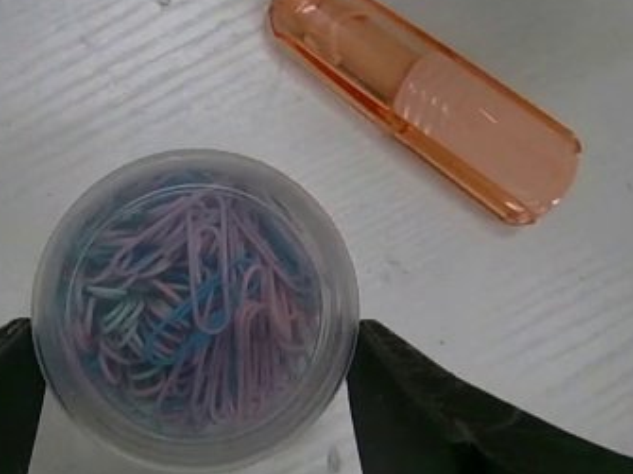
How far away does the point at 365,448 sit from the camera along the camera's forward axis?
13.2cm

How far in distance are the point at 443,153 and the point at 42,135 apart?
0.320 ft

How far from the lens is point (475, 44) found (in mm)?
197

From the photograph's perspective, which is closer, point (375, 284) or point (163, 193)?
point (163, 193)

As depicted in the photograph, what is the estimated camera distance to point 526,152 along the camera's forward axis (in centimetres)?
18.7

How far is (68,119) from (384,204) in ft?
0.27

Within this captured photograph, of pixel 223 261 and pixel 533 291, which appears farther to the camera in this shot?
pixel 533 291

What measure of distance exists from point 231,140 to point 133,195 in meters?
0.05

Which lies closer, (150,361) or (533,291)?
(150,361)

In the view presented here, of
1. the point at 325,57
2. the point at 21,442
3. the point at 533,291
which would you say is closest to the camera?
the point at 21,442

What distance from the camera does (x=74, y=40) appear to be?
0.17 meters

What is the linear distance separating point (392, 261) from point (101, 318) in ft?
0.28

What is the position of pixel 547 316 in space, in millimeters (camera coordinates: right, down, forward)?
(59, 21, 202)

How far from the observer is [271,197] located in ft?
0.46

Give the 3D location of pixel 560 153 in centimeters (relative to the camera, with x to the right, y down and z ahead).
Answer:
(5.8, -2.0, 18.9)

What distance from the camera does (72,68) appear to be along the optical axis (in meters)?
0.17

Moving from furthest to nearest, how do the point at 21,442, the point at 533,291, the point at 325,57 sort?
the point at 533,291 > the point at 325,57 > the point at 21,442

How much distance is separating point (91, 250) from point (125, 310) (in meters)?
0.01

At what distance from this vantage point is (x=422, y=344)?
195 millimetres

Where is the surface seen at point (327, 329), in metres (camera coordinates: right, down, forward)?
(0.002, 0.018, 0.143)

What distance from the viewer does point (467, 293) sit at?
197 mm

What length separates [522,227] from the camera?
200mm

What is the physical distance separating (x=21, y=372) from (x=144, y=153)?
0.07 meters
